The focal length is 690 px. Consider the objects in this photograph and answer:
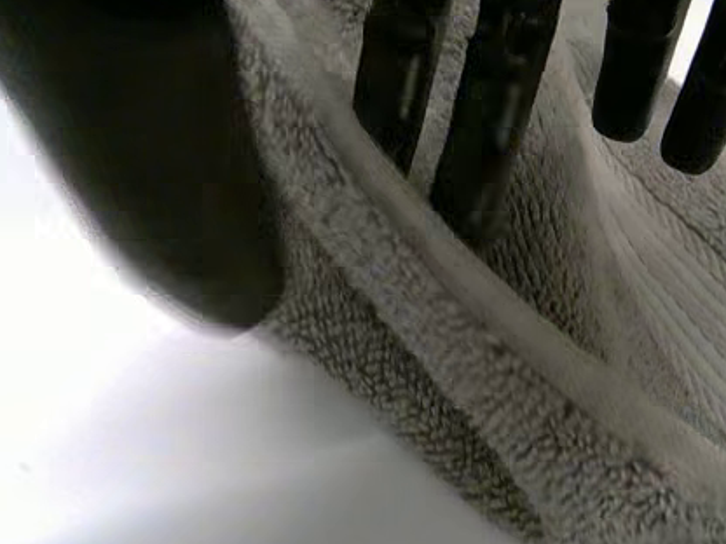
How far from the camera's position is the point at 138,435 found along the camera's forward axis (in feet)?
0.757

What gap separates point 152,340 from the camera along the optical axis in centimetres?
24.9

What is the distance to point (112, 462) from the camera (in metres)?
0.225

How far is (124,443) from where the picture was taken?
0.229m
